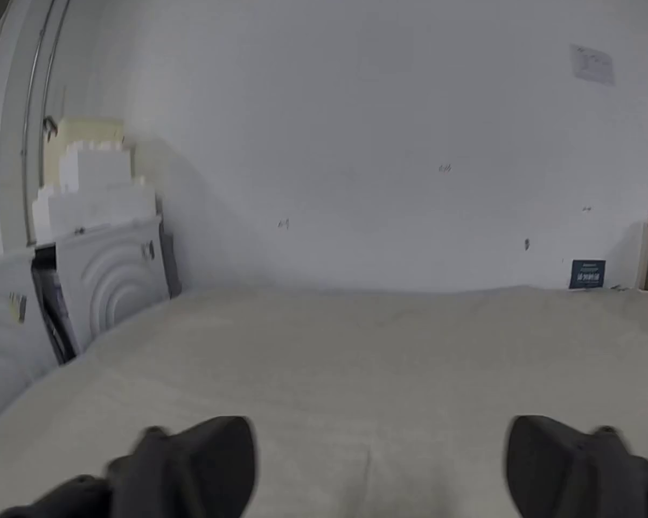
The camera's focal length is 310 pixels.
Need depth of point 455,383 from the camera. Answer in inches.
20.4 in
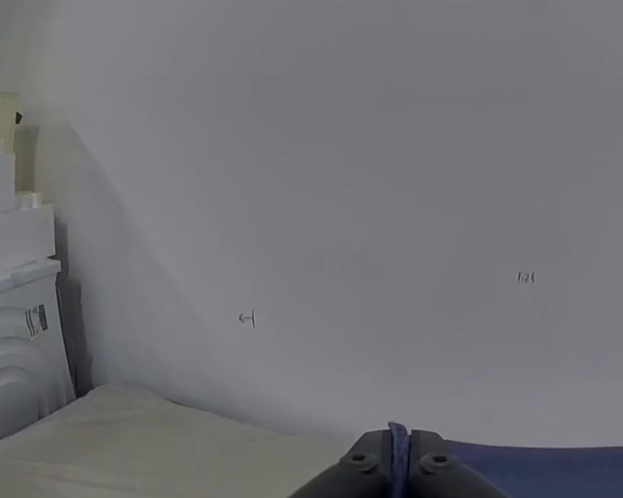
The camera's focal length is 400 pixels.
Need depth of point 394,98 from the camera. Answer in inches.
31.7 in
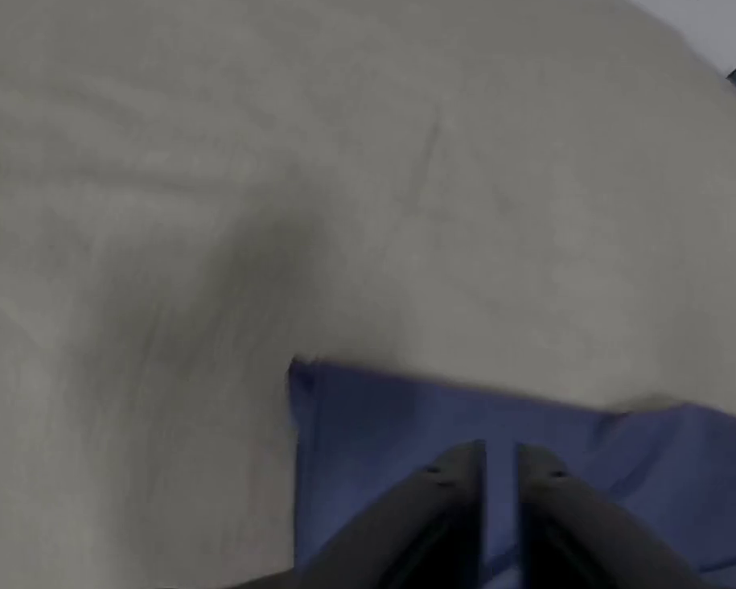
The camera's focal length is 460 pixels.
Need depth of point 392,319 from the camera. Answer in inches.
9.6 in
